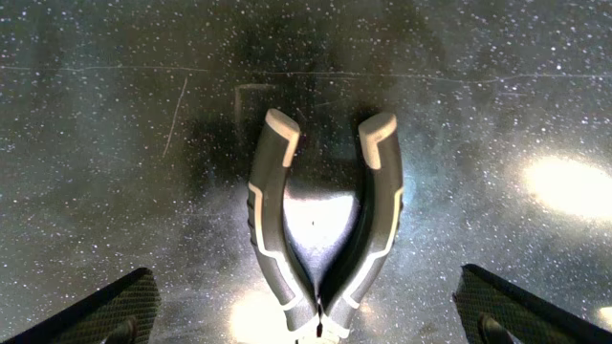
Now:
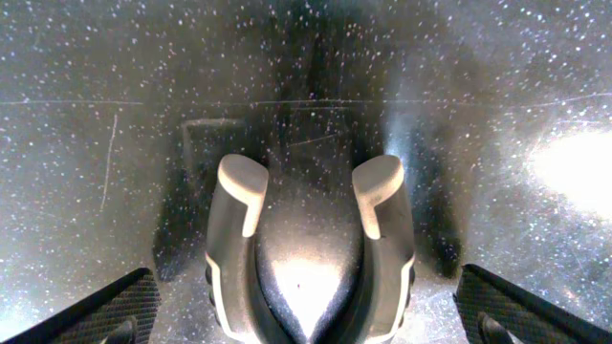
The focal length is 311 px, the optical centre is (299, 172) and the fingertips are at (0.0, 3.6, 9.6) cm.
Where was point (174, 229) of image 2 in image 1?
[219, 173]
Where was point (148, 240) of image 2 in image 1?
[197, 182]
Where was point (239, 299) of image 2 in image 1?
[275, 219]
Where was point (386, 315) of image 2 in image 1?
[383, 232]
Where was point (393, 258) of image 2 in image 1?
[389, 185]
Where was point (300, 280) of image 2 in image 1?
[315, 217]
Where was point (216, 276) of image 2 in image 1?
[258, 200]
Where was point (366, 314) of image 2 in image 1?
[367, 237]
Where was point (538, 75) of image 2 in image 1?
[485, 59]
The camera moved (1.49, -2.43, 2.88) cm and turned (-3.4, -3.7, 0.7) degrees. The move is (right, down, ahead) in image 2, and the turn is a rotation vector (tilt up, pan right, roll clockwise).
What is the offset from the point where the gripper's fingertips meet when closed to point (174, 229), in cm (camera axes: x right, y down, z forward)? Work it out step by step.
In image 1: (219, 173)
Lens distortion: small
Without the rotation = (219, 173) rotated by (3.4, 3.7, -0.7) degrees = (240, 155)
Shift in y = 155 - 229 = -74 px
Pixels from centre = 155 - 172 = -17 px
Depth = (focal length * move down - pixels from centre * move ahead) / shift = (311 * (-2.43) - (-17) * 2.88) / (-74) = (-755.73 - (-48.96)) / (-74) = -706.77 / (-74) = 9.6 cm
Right of the camera = (x - centre x) * depth / focal length = (174 - 299) * 9.6 / 311 = -3.9 cm
Down from the camera = (y - centre y) * depth / focal length = (229 - 172) * 9.6 / 311 = 1.8 cm
From the fingertips = (right, down, depth) - fingertips = (-3.9, 1.8, 9.6) - (0.0, 3.6, 9.6) = (-3.9, -1.8, 0.0) cm
Between the fingers? maybe
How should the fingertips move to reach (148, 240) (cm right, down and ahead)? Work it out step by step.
In image 1: (197, 182)
Lens distortion: small
Without the rotation = (197, 182) rotated by (3.4, 3.7, -0.7) degrees = (219, 165)
Shift in y = 165 - 240 = -75 px
Pixels from centre = 165 - 172 = -7 px
Depth = (focal length * move down - pixels from centre * move ahead) / shift = (311 * (-2.43) - (-7) * 2.88) / (-75) = (-755.73 - (-20.16)) / (-75) = -735.57 / (-75) = 9.8 cm
Right of the camera = (x - centre x) * depth / focal length = (148 - 299) * 9.8 / 311 = -4.8 cm
Down from the camera = (y - centre y) * depth / focal length = (240 - 172) * 9.8 / 311 = 2.1 cm
From the fingertips = (right, down, depth) - fingertips = (-4.8, 2.1, 9.8) - (0.0, 3.6, 9.6) = (-4.8, -1.5, 0.2) cm
Between the fingers? maybe
